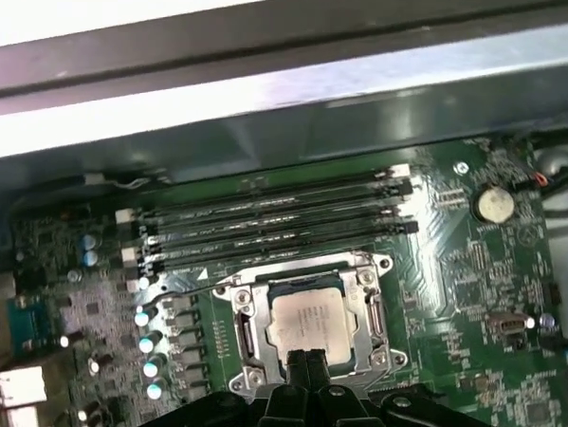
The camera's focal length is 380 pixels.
(1) Does the gap between the lens and the cpu @ (307,323) exceed 40 cm?
Solution: no
(2) Report the point-to-point distance between point (453,254) and point (511,351). (in cm) Reply in plain English.
Solution: Approximately 6.6 cm.
(3) Find the depth of point (447,322). (in cm) Reply in plain English.
Solution: It's about 21.6 cm away.
(4) What distance separates point (427,352) from the camera? (in cm) Reply in plain English.
Solution: Estimated at 21.5 cm.
(5) Please verify whether the lens is less than 27 cm from point (511,351).
Solution: yes
(6) Estimate depth: point (179,73). (in cm) Reply in plain English.
Solution: The camera is 6.4 cm from point (179,73).
(7) Could you estimate how far point (499,144) is from the camera? (in cm) Reply in plain English.
Solution: That's 21.6 cm.
(8) Estimate, in the real 3D scene, the distance from point (179,73) to the cpu @ (307,323). (in cm) Reply in plain English.
Solution: It's about 16.9 cm.
